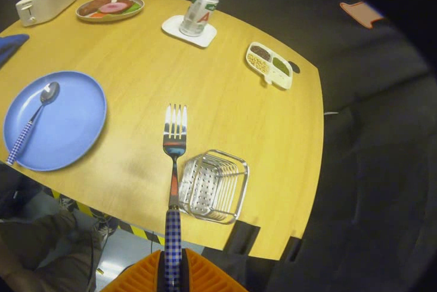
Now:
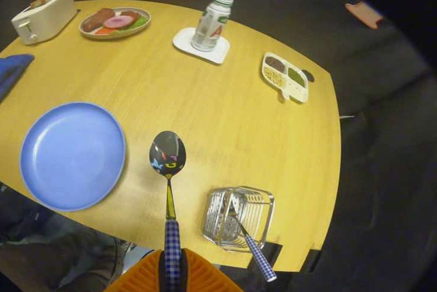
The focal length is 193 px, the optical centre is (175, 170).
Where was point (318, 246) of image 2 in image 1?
[298, 235]
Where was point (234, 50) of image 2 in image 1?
[220, 36]
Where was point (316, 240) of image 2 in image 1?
[297, 227]
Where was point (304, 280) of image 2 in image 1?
[285, 269]
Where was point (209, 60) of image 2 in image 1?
[194, 44]
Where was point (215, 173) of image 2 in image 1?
[192, 145]
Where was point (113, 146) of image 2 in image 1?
[94, 110]
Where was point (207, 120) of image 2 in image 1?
[187, 95]
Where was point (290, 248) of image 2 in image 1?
[268, 232]
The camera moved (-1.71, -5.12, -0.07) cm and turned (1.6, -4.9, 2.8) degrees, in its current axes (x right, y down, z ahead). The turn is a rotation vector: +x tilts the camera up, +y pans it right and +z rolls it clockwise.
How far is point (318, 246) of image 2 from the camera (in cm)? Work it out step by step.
Match in image 1: (298, 235)
Lens distortion: too large to triangulate
Depth by eye ≈ 33.7 cm
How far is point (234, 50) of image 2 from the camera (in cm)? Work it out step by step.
Match in image 1: (220, 36)
Lens distortion: too large to triangulate
Depth by eye ≈ 40.6 cm
